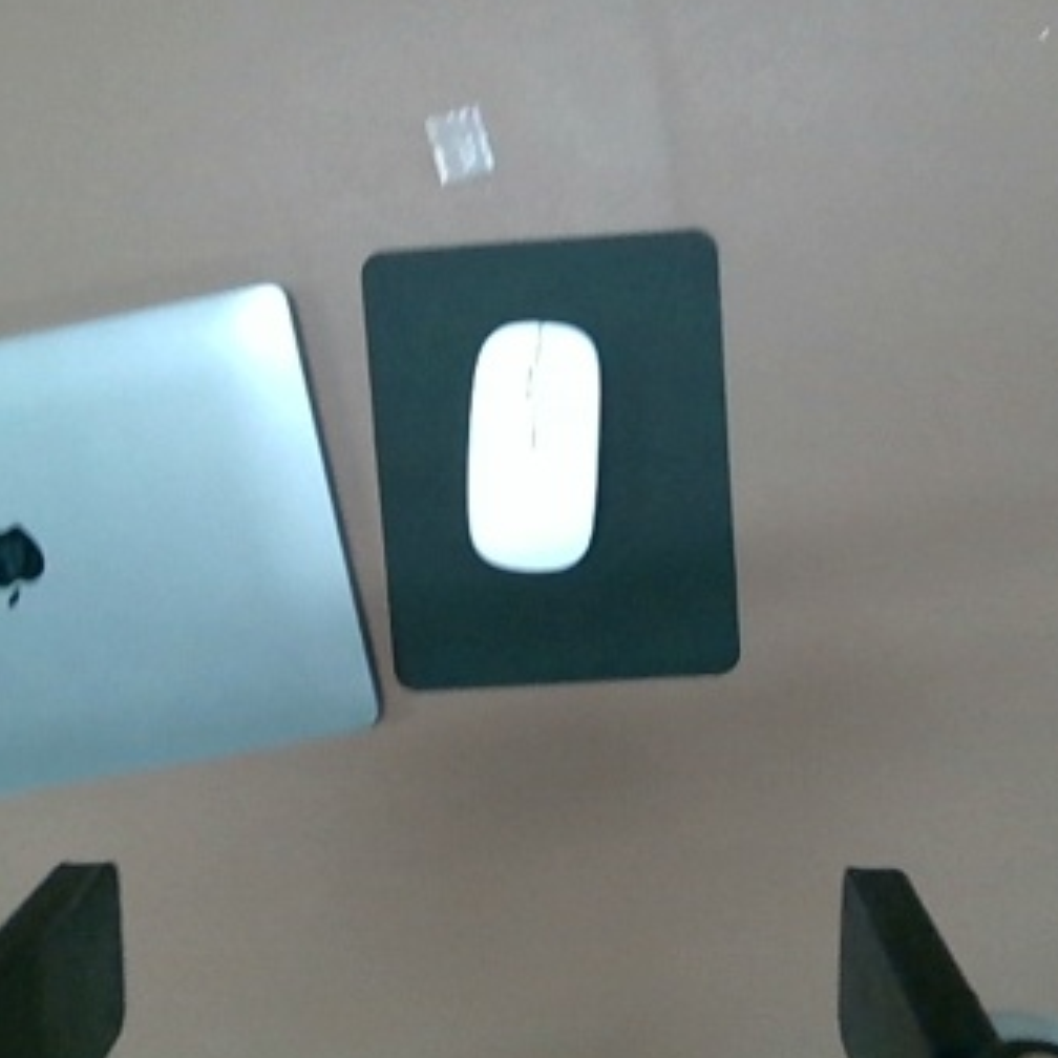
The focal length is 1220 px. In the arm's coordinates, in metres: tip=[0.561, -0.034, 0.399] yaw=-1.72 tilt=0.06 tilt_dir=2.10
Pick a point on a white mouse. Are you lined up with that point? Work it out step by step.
White mouse: at (533, 414)
Where the gripper would land: (579, 466)
Gap right in the image ≈ -0.020 m
Gap up in the image ≈ 0.023 m
Image right, in the arm's axes = (cos(yaw), sin(yaw)) = (cos(-1.72), sin(-1.72)) = (-0.149, -0.989)
Image up, in the arm's axes = (-sin(yaw), cos(yaw)) = (0.989, -0.149)
Move = gap right × image right + gap up × image up = -0.020 × (-0.149, -0.989) + 0.023 × (0.989, -0.149) = (0.026, 0.016) m
New position = tip + move = (0.561, -0.034) + (0.026, 0.016) = (0.587, -0.018) m
Distance to move = √(0.026² + 0.016²) = 0.031 m
Lined up (within 0.02 m)? 0.031 ≥ 0.02, so no
